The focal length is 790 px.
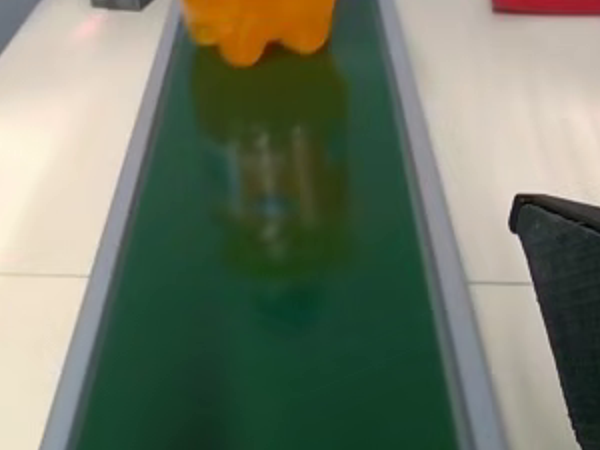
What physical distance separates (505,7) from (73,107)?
257mm

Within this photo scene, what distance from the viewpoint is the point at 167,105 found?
11.33 inches

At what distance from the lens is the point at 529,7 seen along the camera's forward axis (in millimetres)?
469

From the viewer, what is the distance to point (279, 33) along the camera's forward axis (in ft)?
0.986

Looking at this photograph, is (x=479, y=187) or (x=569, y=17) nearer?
(x=479, y=187)

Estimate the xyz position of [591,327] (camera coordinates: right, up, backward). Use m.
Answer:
(0.031, -0.011, -0.093)

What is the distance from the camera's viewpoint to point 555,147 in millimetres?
371

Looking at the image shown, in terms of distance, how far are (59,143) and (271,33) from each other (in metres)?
0.170

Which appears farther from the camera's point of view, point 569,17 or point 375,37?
point 569,17

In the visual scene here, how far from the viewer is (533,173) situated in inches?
14.12

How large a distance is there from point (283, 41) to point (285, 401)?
0.548 ft

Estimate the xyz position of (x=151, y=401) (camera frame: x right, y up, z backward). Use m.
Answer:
(-0.034, -0.040, -0.180)

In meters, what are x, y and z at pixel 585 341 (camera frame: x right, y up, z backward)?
(0.031, -0.013, -0.095)

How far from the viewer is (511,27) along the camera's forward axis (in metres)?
0.458

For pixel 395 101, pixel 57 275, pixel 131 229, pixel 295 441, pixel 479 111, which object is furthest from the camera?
pixel 479 111

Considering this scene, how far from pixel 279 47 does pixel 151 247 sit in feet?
0.419

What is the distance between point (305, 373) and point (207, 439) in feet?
0.089

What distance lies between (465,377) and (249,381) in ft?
0.155

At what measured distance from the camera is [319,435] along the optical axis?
0.172 metres

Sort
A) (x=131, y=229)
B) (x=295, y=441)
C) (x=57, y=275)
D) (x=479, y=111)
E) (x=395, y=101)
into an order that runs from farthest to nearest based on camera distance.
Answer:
(x=479, y=111), (x=57, y=275), (x=395, y=101), (x=131, y=229), (x=295, y=441)

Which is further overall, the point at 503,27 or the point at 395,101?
the point at 503,27

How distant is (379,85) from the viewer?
0.289 m

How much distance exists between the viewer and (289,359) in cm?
18.8
